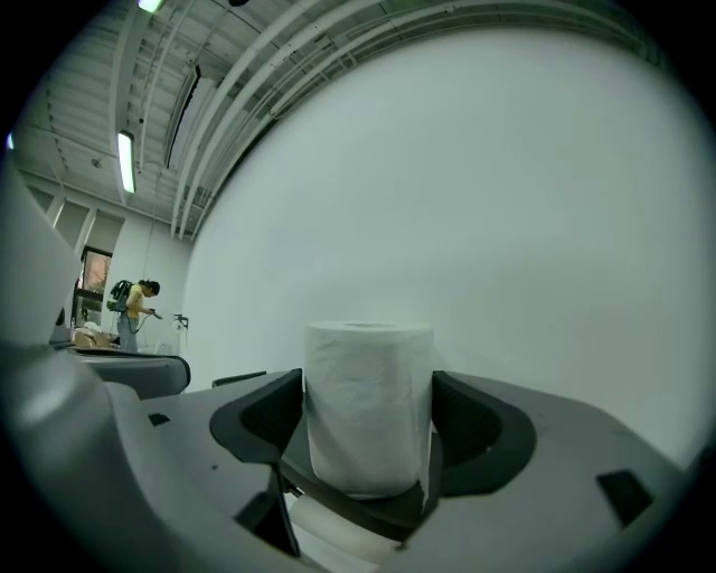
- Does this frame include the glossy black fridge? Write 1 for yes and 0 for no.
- 0
- Depth estimate for the toilet paper roll, please.
- 6.8 cm.
- Let me know the depth of the surface at (352, 381).
- 6.9 cm.
